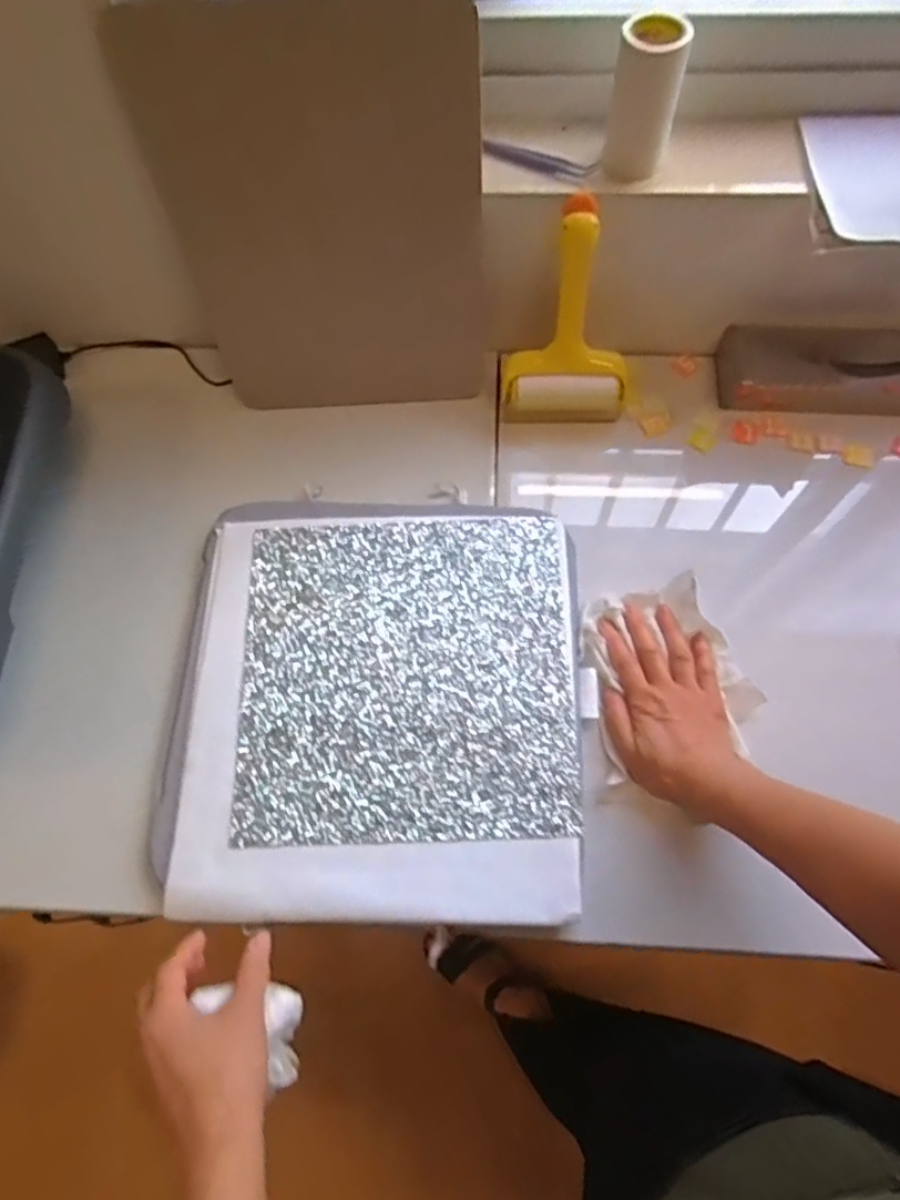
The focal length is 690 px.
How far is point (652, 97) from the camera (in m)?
0.54
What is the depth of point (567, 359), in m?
0.65
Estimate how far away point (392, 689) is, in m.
0.62
